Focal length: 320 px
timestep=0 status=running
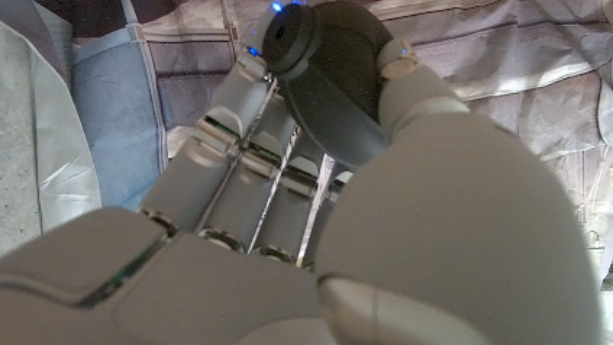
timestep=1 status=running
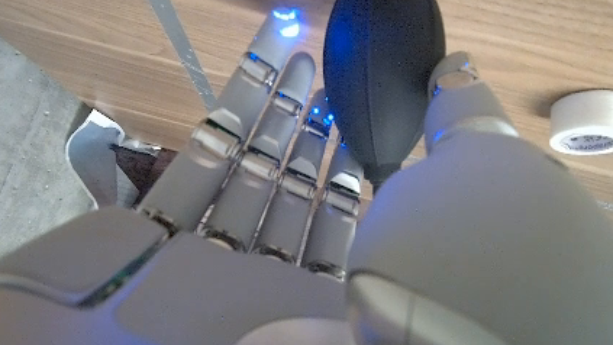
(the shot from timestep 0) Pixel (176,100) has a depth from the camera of five hundred eighty-one millimetres.
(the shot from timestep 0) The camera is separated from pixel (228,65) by five hundred seventy-five millimetres.
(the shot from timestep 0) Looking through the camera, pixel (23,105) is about five hundred nineteen millimetres away.
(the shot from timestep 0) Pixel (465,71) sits six hundred thirty-one millimetres from the camera.
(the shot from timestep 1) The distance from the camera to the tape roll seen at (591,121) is one hundred ninety-eight millimetres.
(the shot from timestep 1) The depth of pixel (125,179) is six hundred two millimetres.
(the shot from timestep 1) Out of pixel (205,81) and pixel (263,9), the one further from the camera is pixel (205,81).
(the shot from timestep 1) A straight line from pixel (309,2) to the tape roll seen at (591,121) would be one hundred eighty-one millimetres long.
